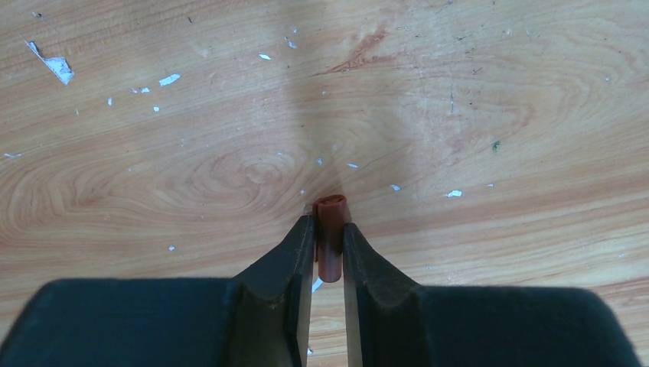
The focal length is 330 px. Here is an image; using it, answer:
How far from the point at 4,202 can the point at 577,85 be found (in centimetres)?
24.6

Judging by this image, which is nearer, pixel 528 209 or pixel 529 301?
pixel 529 301

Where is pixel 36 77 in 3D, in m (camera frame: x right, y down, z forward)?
(-0.112, -0.042, 0.125)

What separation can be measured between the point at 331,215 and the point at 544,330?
106 millimetres

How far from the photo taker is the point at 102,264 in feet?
0.528

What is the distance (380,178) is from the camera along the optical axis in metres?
0.140

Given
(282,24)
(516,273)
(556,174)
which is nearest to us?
(282,24)

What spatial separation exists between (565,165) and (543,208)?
0.021m

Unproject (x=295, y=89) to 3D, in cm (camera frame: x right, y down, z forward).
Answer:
(-1.3, -3.7, 12.6)

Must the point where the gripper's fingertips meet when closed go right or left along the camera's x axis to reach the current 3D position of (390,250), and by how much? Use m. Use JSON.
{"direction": "right", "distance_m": 0.029}

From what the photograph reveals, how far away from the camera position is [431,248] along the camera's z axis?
155 mm

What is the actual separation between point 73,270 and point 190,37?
0.131 meters

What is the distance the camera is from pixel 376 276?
3.29 inches

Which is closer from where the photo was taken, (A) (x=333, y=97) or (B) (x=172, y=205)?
(A) (x=333, y=97)

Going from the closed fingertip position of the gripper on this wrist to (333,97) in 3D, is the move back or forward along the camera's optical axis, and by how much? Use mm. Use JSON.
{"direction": "back", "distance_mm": 23}

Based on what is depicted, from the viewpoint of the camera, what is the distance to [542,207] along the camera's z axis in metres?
0.145

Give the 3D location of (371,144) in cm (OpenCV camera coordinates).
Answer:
(1.7, -1.7, 13.4)

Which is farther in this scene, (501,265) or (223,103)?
(501,265)

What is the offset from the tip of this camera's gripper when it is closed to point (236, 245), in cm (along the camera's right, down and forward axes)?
(-4.4, 0.9, 0.6)

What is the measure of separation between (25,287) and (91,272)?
3.8cm

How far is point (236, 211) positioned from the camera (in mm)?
148

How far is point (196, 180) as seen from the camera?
0.142 meters

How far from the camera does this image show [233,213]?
148 mm

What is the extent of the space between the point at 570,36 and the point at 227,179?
0.142m

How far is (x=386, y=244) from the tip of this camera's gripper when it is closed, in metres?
0.028

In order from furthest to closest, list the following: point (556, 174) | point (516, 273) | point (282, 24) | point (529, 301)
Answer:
point (516, 273) → point (556, 174) → point (282, 24) → point (529, 301)

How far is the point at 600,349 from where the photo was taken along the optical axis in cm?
3.1
